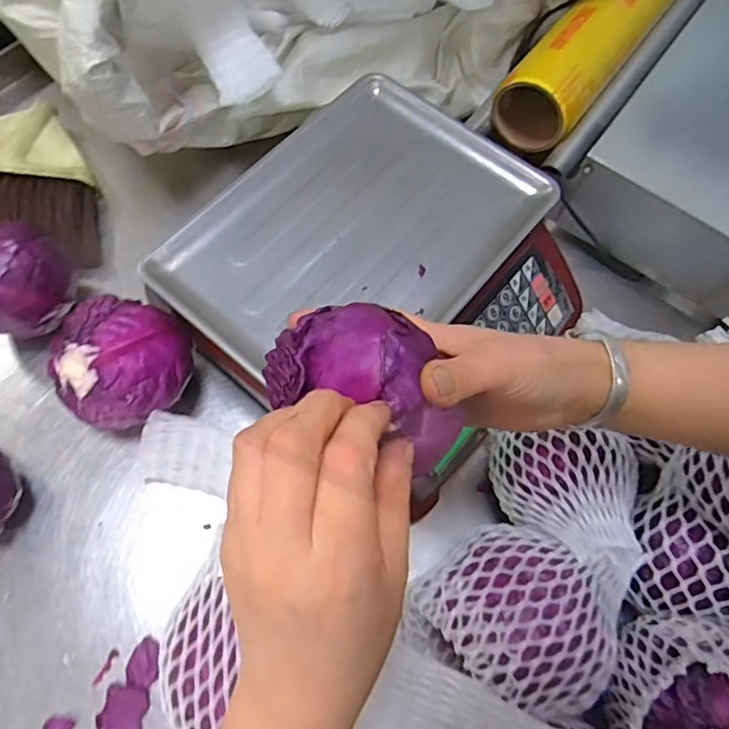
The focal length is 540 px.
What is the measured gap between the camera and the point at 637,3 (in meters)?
0.62

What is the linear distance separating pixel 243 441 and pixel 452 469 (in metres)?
0.34

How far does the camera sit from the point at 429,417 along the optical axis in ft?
0.82

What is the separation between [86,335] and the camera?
0.44 m

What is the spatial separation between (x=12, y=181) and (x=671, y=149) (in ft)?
2.33

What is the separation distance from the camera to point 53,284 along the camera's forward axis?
50.6 cm

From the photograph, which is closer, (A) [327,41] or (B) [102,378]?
(B) [102,378]

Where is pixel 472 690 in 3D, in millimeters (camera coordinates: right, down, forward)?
(72, 220, 375)

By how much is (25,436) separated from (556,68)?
0.66 meters

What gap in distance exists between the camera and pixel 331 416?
212 millimetres

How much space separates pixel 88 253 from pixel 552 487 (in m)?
0.52

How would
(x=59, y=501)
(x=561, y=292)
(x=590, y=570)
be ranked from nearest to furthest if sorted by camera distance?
(x=590, y=570) < (x=59, y=501) < (x=561, y=292)

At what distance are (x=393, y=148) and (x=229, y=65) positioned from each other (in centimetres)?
19.7

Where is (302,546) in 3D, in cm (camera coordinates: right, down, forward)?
(-2.2, 6.4, 19.2)

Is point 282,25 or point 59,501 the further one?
point 282,25

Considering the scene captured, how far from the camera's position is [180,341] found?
1.566 feet

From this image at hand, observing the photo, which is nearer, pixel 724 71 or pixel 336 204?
pixel 336 204

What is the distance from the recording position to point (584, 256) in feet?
2.11

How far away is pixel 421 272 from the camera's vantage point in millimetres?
491

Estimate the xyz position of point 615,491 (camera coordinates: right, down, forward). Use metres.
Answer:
(0.193, 0.098, 0.433)

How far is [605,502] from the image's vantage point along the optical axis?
1.405 ft

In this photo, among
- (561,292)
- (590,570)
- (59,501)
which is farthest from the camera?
(561,292)

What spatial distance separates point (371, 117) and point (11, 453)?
0.48 meters
